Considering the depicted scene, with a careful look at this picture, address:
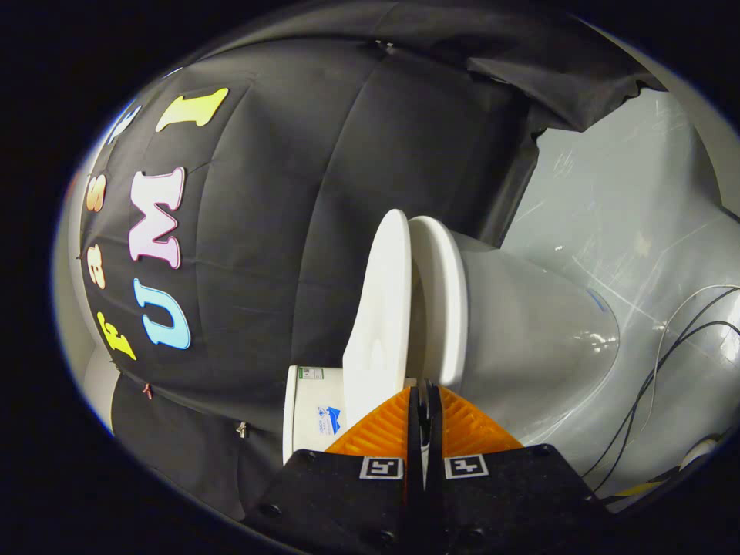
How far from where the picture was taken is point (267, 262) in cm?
69.9

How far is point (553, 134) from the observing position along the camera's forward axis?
0.49 meters

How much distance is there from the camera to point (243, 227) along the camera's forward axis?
0.65 metres

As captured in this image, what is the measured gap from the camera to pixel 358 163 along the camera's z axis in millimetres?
603

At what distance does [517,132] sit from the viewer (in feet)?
1.86

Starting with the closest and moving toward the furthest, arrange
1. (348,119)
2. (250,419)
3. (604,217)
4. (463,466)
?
(463,466), (604,217), (348,119), (250,419)

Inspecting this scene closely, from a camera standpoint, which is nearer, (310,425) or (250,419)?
(310,425)

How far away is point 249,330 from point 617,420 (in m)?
1.00

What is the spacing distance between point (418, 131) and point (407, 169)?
0.439 feet

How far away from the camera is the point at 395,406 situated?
11.2 cm

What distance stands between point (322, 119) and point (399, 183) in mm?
304

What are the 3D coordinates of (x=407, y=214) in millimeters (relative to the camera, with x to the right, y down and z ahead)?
(97, -199, 673)

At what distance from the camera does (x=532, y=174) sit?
584 mm

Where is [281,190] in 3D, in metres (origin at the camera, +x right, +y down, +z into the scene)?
(-0.248, -0.266, 0.618)

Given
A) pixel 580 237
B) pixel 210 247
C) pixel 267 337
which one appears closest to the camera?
pixel 580 237

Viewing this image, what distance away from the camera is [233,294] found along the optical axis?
73.2cm

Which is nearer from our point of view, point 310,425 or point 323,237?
point 310,425

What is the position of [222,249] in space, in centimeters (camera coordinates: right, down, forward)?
(-45.4, -9.9, 66.9)

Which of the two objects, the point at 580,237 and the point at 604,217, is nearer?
the point at 604,217

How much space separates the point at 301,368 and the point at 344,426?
0.21 meters

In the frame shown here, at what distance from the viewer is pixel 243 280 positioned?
2.349ft

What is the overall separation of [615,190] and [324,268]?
2.539 ft

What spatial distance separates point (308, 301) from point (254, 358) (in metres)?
0.37
